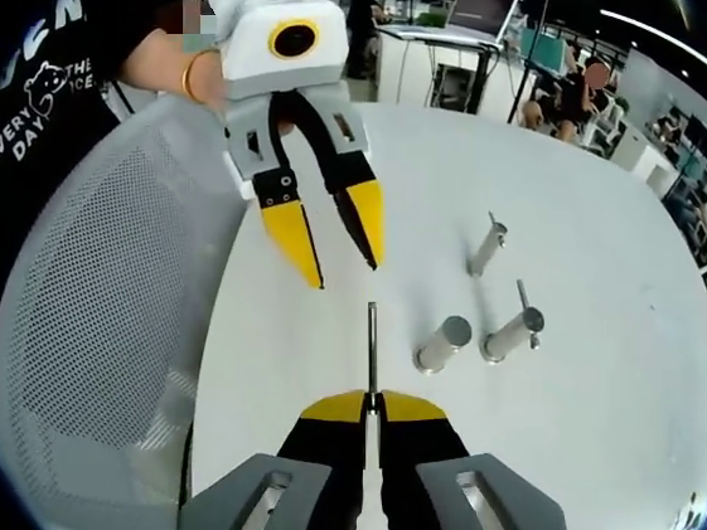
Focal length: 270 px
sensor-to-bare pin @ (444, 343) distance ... 0.140 metres.
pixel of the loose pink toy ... Not visible.
